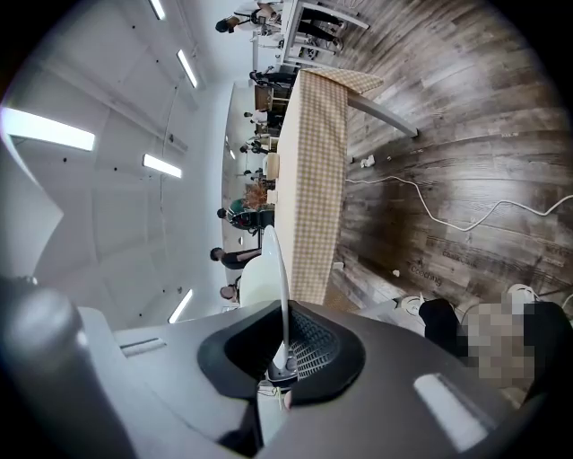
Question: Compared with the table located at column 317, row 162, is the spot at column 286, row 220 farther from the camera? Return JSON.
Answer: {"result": true}

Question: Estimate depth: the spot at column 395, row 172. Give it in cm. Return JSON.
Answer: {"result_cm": 73.6}

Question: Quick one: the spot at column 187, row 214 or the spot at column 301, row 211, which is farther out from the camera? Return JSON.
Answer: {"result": "spot at column 187, row 214"}

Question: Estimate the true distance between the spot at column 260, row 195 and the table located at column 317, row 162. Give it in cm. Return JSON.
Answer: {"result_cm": 60.6}

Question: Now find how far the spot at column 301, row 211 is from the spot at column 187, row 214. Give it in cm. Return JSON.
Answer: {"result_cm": 437.4}

